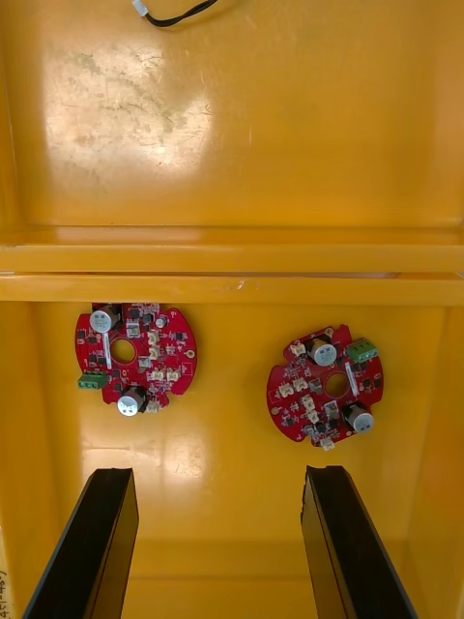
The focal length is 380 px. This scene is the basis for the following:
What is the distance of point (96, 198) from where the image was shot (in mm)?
254

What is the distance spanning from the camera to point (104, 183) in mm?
252

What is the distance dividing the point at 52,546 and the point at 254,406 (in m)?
0.21

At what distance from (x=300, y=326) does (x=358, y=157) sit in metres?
0.12

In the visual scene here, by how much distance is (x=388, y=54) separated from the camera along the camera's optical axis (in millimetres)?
233

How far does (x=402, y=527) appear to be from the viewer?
325mm

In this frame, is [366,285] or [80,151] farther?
[80,151]

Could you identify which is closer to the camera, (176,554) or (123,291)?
(123,291)

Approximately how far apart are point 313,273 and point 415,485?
9.05 inches

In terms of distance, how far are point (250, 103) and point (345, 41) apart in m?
0.07

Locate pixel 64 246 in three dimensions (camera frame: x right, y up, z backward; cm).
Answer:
(-8.3, 2.8, -19.8)

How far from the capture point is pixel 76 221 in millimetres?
258

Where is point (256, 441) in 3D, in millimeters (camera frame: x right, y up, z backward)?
(27, -112, -300)

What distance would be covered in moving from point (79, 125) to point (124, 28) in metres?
0.06

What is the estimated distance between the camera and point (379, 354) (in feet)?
0.93

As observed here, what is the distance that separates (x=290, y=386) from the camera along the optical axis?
0.27 m

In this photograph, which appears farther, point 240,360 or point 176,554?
point 176,554

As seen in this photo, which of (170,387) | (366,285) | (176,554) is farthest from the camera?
(176,554)

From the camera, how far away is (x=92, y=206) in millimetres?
256

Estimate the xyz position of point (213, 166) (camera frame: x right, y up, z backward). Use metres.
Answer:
(-0.006, 0.087, -0.249)

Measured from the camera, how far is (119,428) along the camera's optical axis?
0.30 meters

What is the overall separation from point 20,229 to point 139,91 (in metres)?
0.12

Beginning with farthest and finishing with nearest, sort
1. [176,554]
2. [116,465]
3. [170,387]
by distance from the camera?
[176,554]
[116,465]
[170,387]
